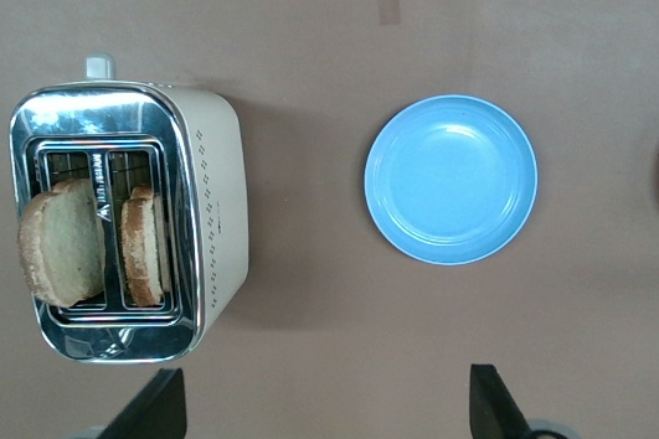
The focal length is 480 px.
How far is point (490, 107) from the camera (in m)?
0.54
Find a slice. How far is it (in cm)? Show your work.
Position in the image: (61, 232)
Edge pixels: (59, 184), (62, 307)
Apparent size = √((62 − 59)² + (307 − 184)²) = 123 px
Actual size ≈ 10.2 cm
Distance from the camera = focal length × actual size ÷ apparent size = 480 × 10.2 ÷ 123 = 39.8 cm
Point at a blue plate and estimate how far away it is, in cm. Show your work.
Position in the image: (452, 164)
Edge pixels: (365, 180), (536, 180)
Apparent size = 536 − 365 = 171 px
Actual size ≈ 20.0 cm
Distance from the camera = focal length × actual size ÷ apparent size = 480 × 20.0 ÷ 171 = 56.1 cm
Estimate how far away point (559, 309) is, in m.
0.60
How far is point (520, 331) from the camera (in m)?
0.61
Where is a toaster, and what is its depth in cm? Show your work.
Position in the image: (122, 134)
Edge pixels: (120, 81), (146, 361)
Apparent size = √((146 − 120)² + (361 − 81)²) = 281 px
Actual size ≈ 24.9 cm
Distance from the camera = focal length × actual size ÷ apparent size = 480 × 24.9 ÷ 281 = 42.5 cm
